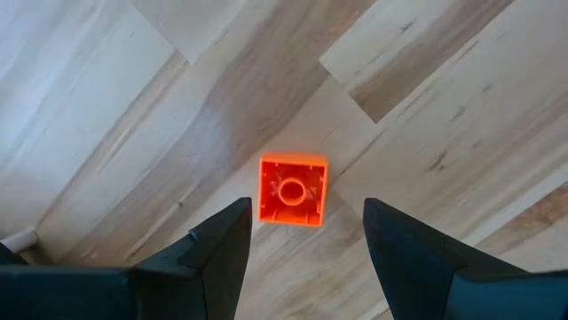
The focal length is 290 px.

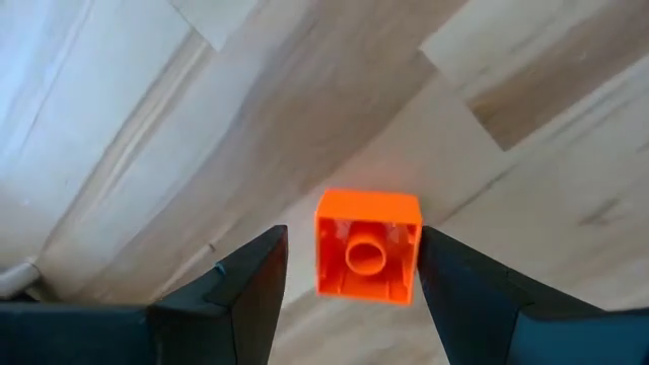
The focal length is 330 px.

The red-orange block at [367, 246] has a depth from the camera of 11.1 cm.
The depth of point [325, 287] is 11.1 cm.
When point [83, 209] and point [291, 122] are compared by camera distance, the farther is point [83, 209].
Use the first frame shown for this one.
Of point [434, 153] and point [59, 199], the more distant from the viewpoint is point [59, 199].
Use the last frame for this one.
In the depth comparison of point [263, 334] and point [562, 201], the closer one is point [263, 334].
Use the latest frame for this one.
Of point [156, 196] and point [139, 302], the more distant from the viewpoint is point [139, 302].
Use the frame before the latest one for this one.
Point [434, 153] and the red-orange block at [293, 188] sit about 7.6 cm from each other.
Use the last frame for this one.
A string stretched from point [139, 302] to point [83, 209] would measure 5.3 cm.
